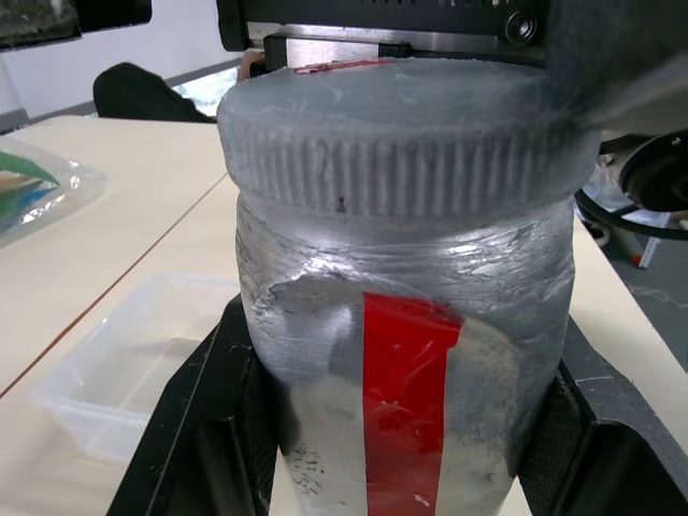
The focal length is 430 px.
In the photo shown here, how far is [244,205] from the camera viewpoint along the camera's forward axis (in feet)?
0.20

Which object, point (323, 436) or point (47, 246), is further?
point (47, 246)

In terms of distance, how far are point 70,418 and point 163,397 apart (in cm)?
16.9

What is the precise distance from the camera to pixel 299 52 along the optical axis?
81 millimetres

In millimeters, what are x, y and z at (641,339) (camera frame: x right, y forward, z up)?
(196, 275, -52)

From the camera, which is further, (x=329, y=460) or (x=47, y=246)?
(x=47, y=246)

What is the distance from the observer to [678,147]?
20.7cm

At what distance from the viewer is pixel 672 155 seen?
8.22 inches

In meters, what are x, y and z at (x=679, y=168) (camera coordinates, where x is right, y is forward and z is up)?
(0.170, 0.211, 0.046)

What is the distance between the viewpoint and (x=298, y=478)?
0.255 feet

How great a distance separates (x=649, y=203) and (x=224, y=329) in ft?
0.79

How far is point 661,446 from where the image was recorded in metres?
0.05

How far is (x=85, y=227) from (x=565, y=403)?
0.44 meters

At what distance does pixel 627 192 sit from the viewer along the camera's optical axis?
228mm

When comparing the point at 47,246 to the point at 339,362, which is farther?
the point at 47,246

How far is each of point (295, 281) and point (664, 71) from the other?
0.157 feet

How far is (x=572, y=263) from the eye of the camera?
6.1 centimetres

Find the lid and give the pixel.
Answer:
(410, 134)
